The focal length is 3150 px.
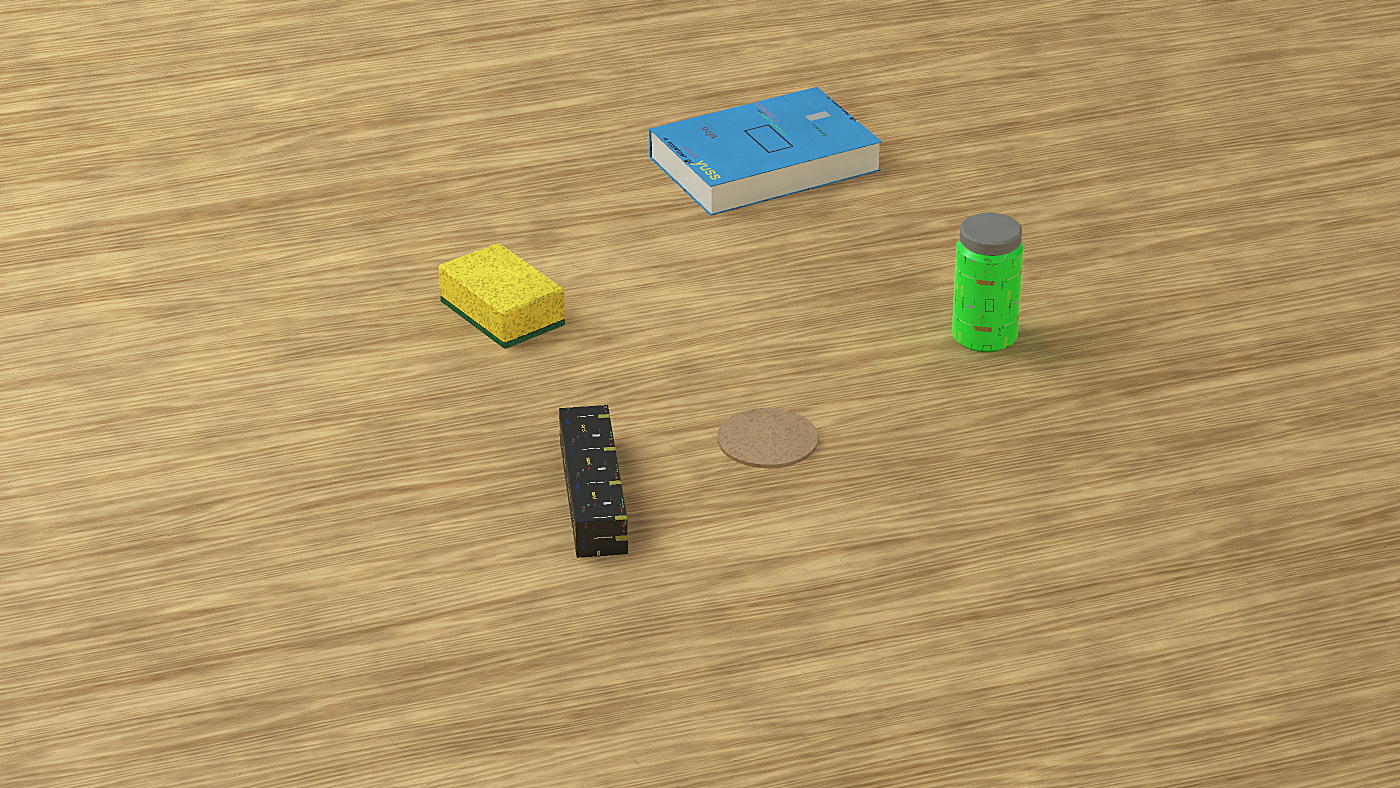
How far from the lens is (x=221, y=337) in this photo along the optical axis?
2.97 meters

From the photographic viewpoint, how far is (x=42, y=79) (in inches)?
133.93

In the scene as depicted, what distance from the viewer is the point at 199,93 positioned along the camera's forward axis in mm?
3375

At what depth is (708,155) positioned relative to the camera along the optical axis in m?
3.19

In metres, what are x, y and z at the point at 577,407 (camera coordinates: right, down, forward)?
(-0.109, 0.012, 2.801)

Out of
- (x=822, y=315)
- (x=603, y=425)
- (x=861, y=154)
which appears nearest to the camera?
(x=603, y=425)

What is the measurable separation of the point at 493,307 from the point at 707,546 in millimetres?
382

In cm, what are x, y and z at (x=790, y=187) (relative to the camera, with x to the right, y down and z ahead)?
(9.2, -20.9, 319.1)

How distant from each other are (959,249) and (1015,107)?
48.6 cm

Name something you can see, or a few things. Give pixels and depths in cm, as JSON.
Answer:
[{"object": "box", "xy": [593, 481], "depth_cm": 270.5}, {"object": "sponge", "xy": [502, 295], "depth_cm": 295.3}]

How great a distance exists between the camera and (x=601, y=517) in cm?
266.1

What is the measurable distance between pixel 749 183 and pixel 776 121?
11.7 centimetres

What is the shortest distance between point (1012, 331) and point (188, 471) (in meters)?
0.77

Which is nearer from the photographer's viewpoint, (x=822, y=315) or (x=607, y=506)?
(x=607, y=506)

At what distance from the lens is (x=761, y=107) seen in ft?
10.75

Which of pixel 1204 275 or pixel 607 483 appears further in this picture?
pixel 1204 275

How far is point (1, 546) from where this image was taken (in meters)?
2.69

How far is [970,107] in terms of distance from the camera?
10.986 ft
